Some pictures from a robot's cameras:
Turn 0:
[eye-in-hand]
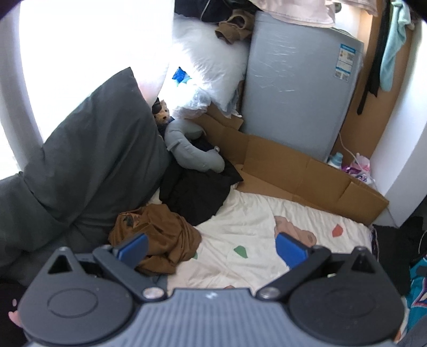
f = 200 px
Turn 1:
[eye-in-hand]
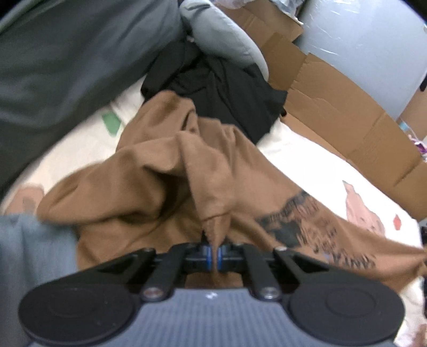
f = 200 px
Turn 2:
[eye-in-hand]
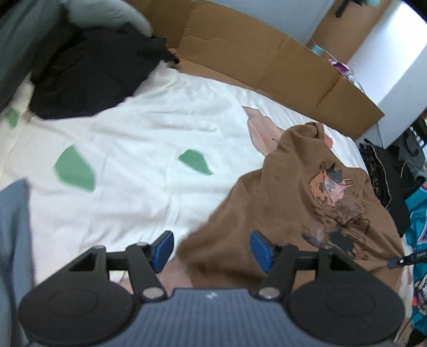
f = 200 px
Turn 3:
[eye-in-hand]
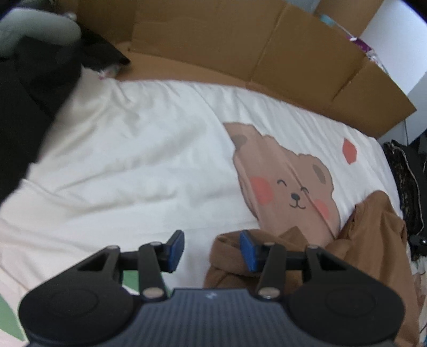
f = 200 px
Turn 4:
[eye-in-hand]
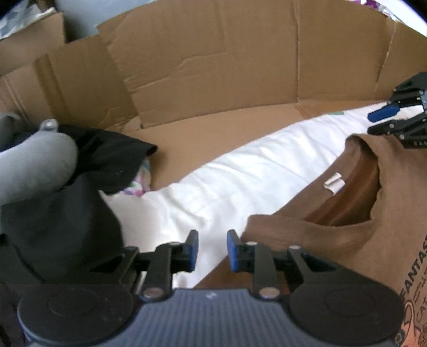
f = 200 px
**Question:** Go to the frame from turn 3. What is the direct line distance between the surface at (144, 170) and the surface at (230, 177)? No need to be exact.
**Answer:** 10 cm

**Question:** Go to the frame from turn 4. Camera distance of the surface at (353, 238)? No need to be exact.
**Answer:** 14 cm

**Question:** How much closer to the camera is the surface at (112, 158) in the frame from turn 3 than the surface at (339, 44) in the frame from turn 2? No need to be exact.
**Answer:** 36 cm

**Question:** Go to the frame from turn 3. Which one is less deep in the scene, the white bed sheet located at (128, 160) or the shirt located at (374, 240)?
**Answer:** the white bed sheet

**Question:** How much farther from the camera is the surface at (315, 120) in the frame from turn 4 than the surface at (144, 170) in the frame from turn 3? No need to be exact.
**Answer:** 4 cm

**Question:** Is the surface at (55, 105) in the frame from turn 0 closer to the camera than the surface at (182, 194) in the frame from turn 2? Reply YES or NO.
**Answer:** NO

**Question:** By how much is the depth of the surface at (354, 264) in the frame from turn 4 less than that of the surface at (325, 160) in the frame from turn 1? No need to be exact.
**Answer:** 29 cm

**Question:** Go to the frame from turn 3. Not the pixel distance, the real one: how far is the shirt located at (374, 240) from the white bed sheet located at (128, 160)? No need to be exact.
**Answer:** 39 cm

